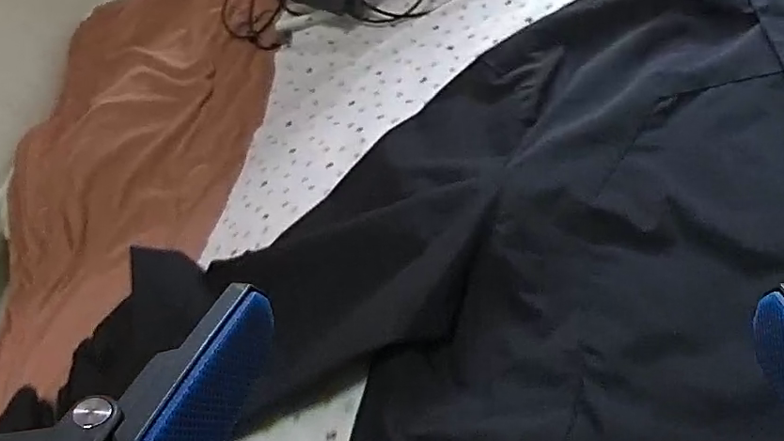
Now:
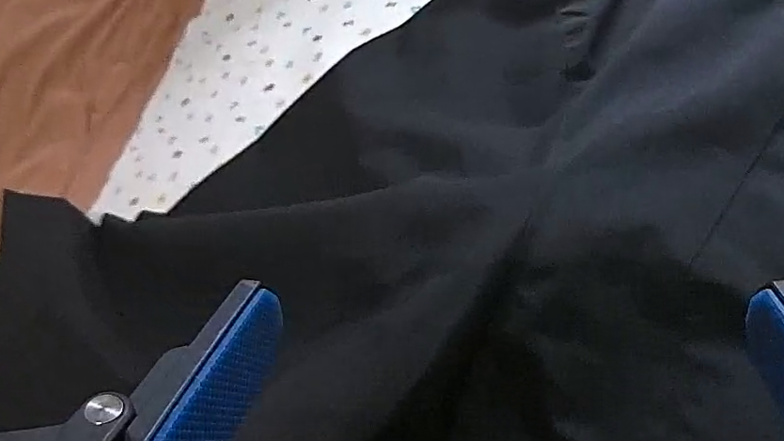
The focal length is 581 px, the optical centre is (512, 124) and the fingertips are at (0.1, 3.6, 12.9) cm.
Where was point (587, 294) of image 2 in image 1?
[532, 224]
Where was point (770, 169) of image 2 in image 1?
[637, 151]
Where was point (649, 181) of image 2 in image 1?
[563, 165]
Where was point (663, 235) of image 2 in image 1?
[572, 191]
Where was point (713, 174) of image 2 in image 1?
[602, 158]
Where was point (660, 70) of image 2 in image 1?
[575, 109]
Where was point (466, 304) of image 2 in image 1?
[463, 241]
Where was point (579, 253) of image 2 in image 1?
[525, 205]
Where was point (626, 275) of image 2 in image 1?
[553, 213]
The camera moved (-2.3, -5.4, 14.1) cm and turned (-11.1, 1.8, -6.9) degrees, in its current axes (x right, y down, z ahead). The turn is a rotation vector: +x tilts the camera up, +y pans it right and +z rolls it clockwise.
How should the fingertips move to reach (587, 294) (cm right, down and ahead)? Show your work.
In image 1: (532, 224)
Lens distortion: small
Corrected for the turn = (532, 224) rotated by (11.1, -1.8, 6.9) degrees = (508, 111)
Disparity in y = 111 − 294 = -183 px
Pixels from centre = 111 − 124 = -13 px
Depth = (focal length × move down − pixels from centre × move ahead) / disparity = (581 × (-5.4) − (-13) × 14.1) / (-183) = (-3137.4 − (-183.3)) / (-183) = -2954.1 / (-183) = 16.1 cm
Right of the camera ≈ 2.2 cm
Down from the camera ≈ 4.9 cm
Offset = (right, down, depth) − fingertips = (2.2, 4.9, 16.1) − (0.1, 3.6, 12.9) = (2.1, 1.3, 3.2) cm
Between the fingers? no
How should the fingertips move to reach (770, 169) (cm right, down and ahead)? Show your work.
In image 1: (637, 151)
Lens distortion: too large to triangulate
Depth by eye ≈ 17.1 cm
Right of the camera ≈ 8.2 cm
Down from the camera ≈ 1.4 cm
Offset = (right, down, depth) − fingertips = (8.2, 1.4, 17.1) − (0.1, 3.6, 12.9) = (8.1, -2.2, 4.2) cm
Between the fingers? no
